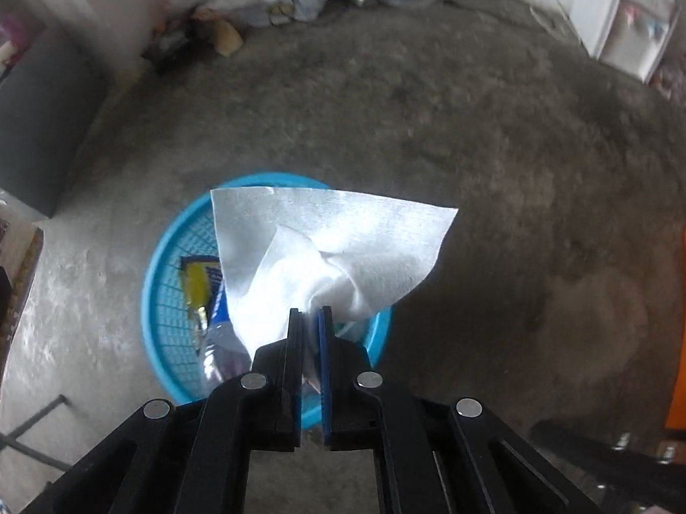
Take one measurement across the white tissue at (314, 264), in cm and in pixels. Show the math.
Actual size: about 11.0 cm
Endpoints: (224, 273), (439, 253)
Size in pixels = sqrt((439 - 224)^2 + (273 - 253)^2) = 216 px
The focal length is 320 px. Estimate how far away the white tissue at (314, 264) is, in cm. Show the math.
Distance from the camera = focal length * actual size / size in pixels = 320 * 11.0 / 216 = 16.3 cm
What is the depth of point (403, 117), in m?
0.566
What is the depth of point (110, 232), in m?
0.651
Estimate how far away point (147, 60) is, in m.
0.880
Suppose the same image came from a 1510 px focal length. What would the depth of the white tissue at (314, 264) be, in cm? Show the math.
Distance from the camera = focal length * actual size / size in pixels = 1510 * 11.0 / 216 = 76.9 cm
